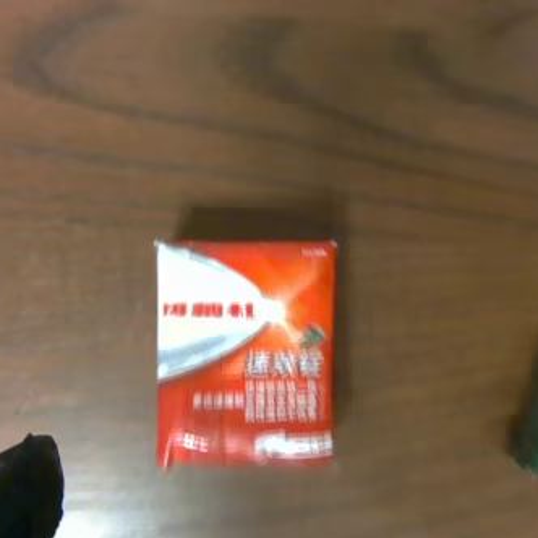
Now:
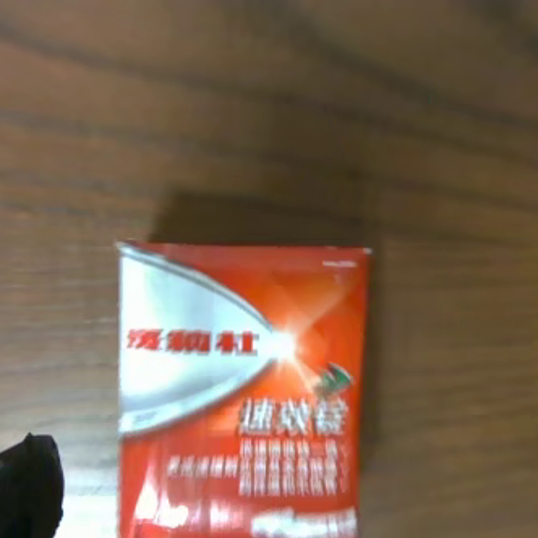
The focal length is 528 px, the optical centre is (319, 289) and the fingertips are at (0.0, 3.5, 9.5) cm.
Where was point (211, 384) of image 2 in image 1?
[224, 340]
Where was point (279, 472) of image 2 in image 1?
[274, 404]
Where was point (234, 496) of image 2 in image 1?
[242, 423]
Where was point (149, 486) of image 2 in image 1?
[180, 418]
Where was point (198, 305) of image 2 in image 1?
[214, 283]
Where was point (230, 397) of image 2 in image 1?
[238, 350]
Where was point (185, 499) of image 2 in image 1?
[206, 427]
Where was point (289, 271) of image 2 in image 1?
[278, 258]
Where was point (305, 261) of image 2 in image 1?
[290, 251]
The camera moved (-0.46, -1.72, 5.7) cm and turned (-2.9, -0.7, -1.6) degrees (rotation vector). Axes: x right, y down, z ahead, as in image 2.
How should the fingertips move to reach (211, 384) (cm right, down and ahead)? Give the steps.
In image 1: (224, 340)
Lens distortion: small
With the camera's turn undone = (224, 340) rotated by (2.9, 0.7, 1.6) degrees = (230, 310)
Disparity in y = 310 - 384 = -74 px
Pixels from centre = 310 - 289 = 21 px
Depth = (focal length * move down - pixels from centre * move ahead) / disparity = (528 * (-1.72) - 21 * 5.7) / (-74) = (-908.16 - 119.7) / (-74) = -1027.86 / (-74) = 13.9 cm
Right of the camera = (x - centre x) * depth / focal length = (211 - 319) * 13.9 / 528 = -2.8 cm
Down from the camera = (y - centre y) * depth / focal length = (384 - 289) * 13.9 / 528 = 2.5 cm
From the fingertips = (right, down, depth) - fingertips = (-2.8, 2.5, 13.9) - (0.0, 3.5, 9.5) = (-2.8, -1.0, 4.4) cm
Between the fingers? no
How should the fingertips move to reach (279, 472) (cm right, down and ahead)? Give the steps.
In image 1: (274, 404)
Lens distortion: small
With the camera's turn undone = (274, 404) rotated by (2.9, 0.7, 1.6) degrees = (278, 375)
Disparity in y = 375 - 472 = -97 px
Pixels from centre = 375 - 289 = 86 px
Depth = (focal length * move down - pixels from centre * move ahead) / disparity = (528 * (-1.72) - 86 * 5.7) / (-97) = (-908.16 - 490.2) / (-97) = -1398.36 / (-97) = 14.4 cm
Right of the camera = (x - centre x) * depth / focal length = (279 - 319) * 14.4 / 528 = -1.1 cm
Down from the camera = (y - centre y) * depth / focal length = (472 - 289) * 14.4 / 528 = 5.0 cm
From the fingertips = (right, down, depth) - fingertips = (-1.1, 5.0, 14.4) - (0.0, 3.5, 9.5) = (-1.1, 1.5, 4.9) cm
Between the fingers? no
